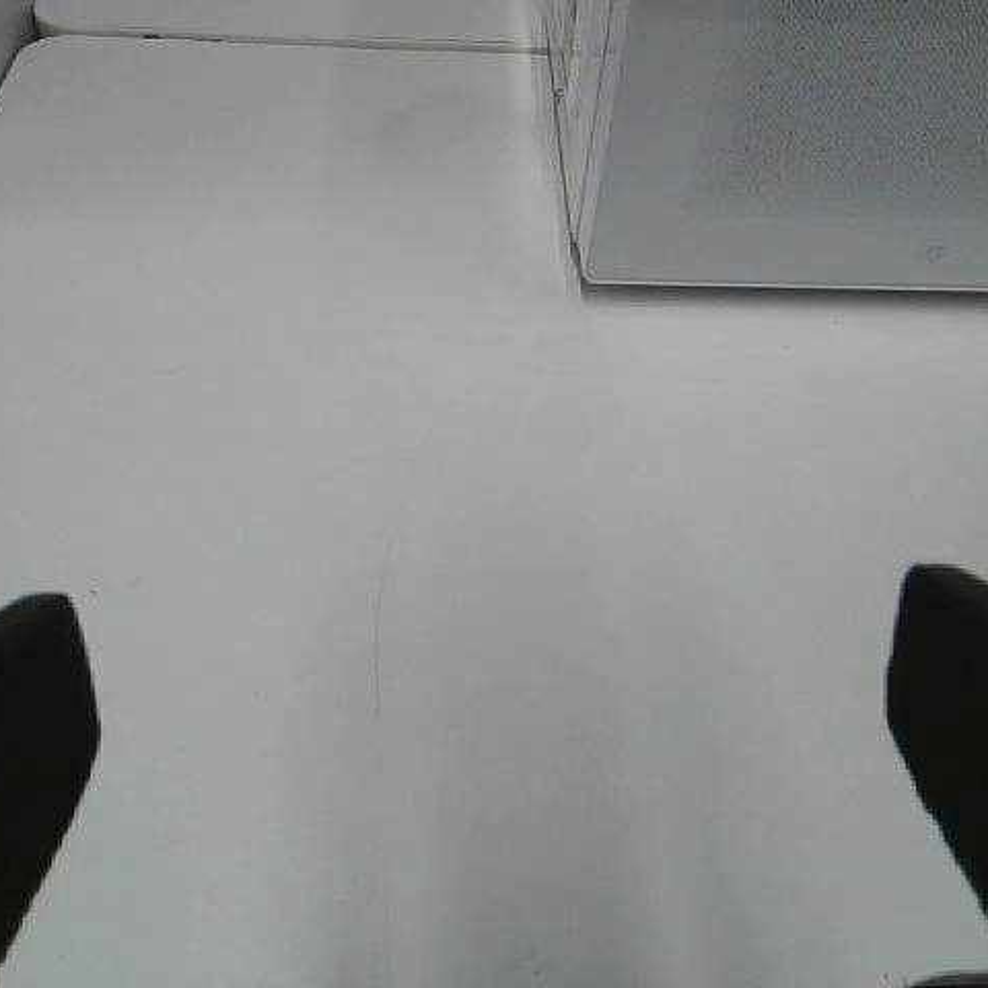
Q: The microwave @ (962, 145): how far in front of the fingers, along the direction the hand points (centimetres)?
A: Close to 38.2 cm.
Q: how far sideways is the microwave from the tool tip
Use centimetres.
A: Best guess: 21.9 cm right.
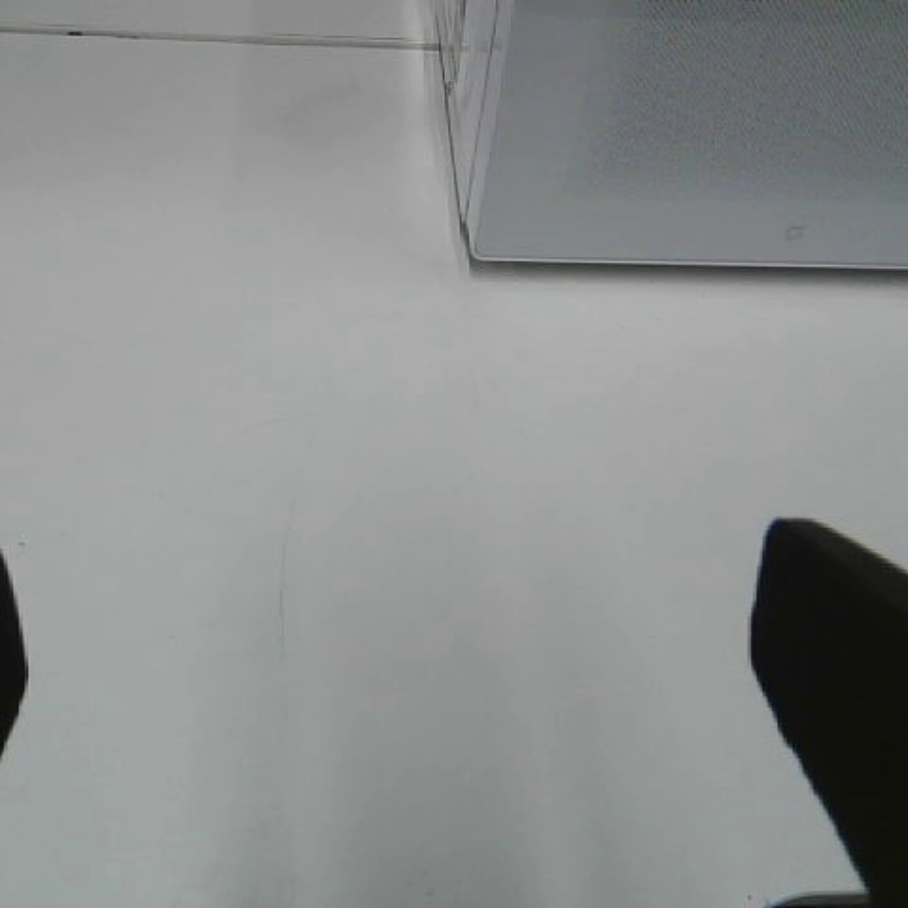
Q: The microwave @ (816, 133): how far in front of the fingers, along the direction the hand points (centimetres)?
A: Close to 38.2 cm.
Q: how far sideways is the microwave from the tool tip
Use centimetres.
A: Best guess: 21.7 cm right.
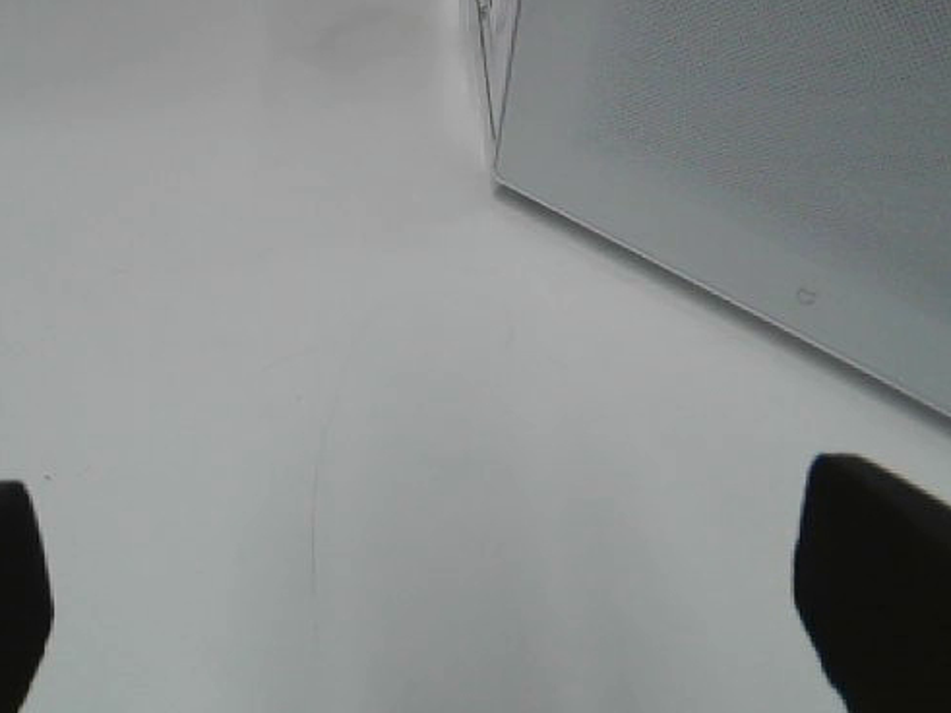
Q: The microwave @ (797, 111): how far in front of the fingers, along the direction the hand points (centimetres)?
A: Close to 29.1 cm.
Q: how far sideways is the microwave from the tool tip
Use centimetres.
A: Best guess: 15.4 cm right.
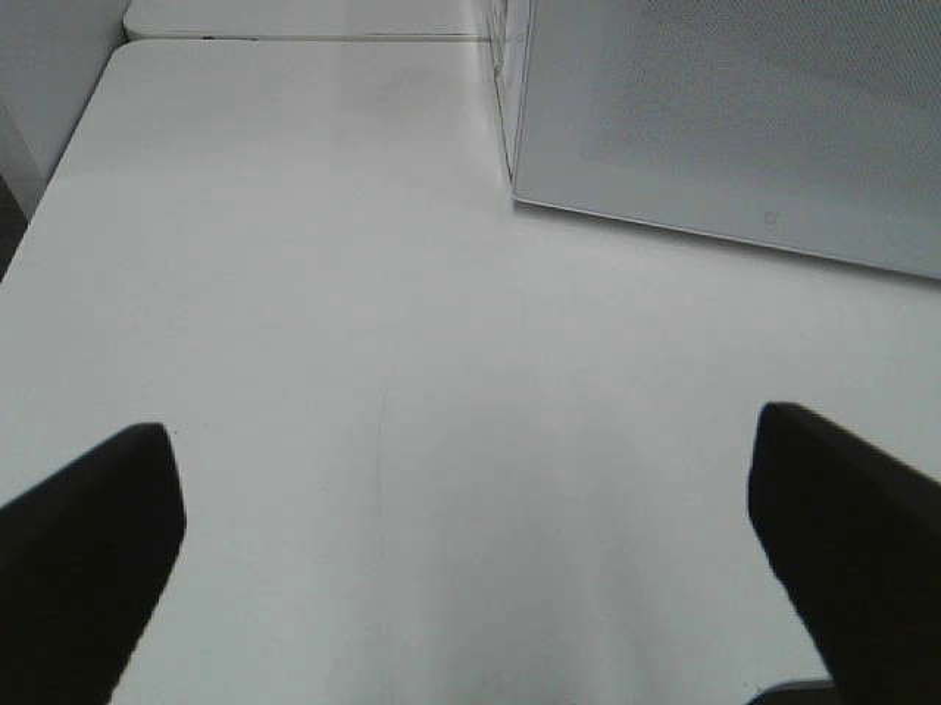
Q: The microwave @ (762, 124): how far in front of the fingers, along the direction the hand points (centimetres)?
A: Close to 37.8 cm.
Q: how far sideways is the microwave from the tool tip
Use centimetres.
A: Best guess: 19.4 cm right.
